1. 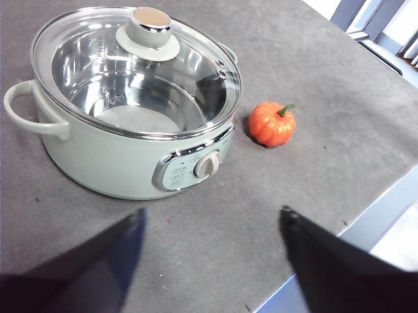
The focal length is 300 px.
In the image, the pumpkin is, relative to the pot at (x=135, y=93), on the right.
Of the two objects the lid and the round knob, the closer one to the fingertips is the round knob.
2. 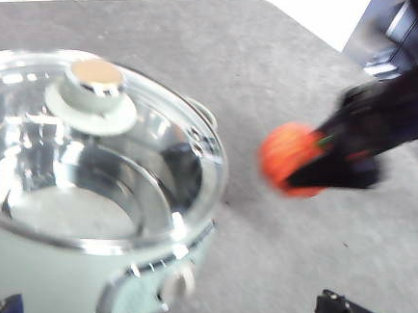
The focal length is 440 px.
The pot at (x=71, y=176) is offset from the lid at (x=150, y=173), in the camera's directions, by 8.8 cm left, 0.2 cm down and 1.6 cm forward.
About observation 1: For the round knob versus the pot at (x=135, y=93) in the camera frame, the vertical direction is down.
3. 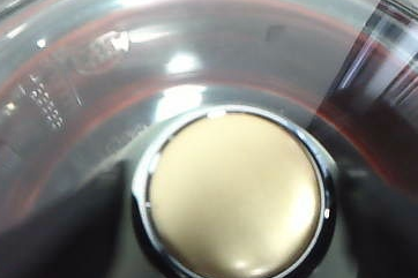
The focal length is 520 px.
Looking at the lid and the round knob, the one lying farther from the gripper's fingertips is the lid.
